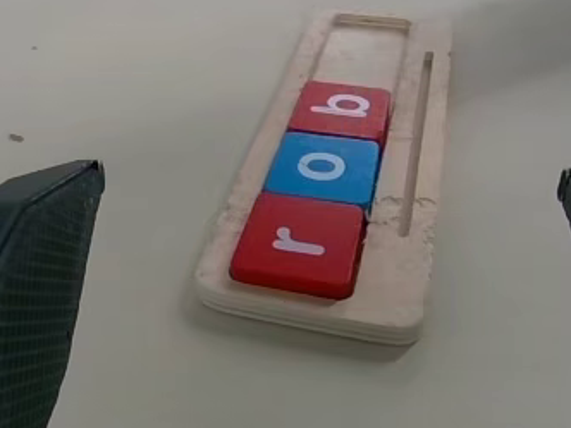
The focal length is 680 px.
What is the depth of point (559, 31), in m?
0.314
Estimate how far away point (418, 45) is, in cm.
29.6
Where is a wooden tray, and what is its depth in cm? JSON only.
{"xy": [396, 267], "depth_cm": 18.8}
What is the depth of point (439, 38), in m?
0.300
